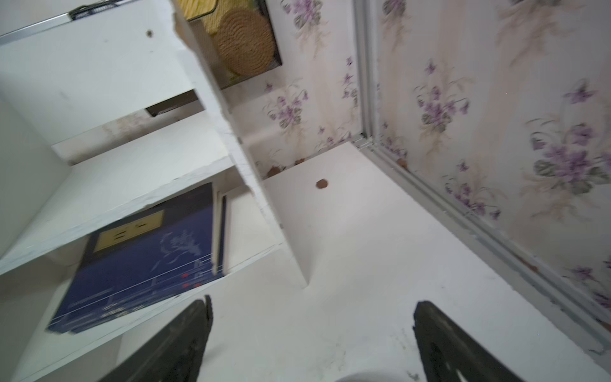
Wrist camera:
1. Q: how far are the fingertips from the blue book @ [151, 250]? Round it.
26 cm
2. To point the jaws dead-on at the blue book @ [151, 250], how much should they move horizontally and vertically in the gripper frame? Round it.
20 cm left; 9 cm down
